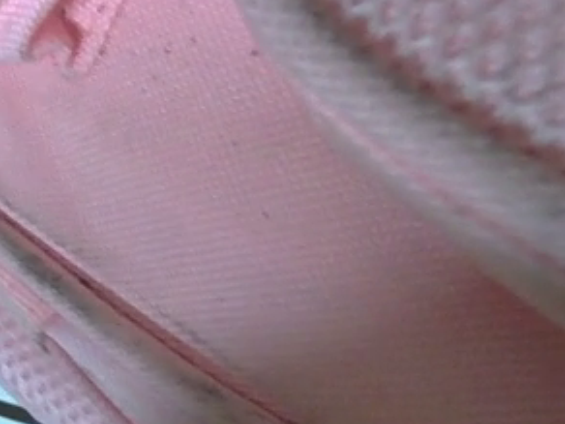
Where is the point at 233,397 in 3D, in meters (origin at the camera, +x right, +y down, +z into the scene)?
(-0.006, 0.023, 0.094)

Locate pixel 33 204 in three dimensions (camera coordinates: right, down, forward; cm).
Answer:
(-3.7, -0.1, 11.1)

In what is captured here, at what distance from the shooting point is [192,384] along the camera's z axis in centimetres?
9.6

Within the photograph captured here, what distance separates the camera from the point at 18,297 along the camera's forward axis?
0.355 feet

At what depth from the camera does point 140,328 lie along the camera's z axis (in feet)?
0.333

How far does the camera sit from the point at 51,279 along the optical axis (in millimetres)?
106

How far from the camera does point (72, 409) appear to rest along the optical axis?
0.107m

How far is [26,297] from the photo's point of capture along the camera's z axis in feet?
0.352

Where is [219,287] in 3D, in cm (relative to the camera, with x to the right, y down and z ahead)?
(-0.8, 1.0, 9.8)

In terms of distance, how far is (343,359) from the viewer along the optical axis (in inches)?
3.57

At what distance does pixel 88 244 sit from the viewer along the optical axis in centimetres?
10.7

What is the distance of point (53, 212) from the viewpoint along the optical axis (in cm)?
11.0
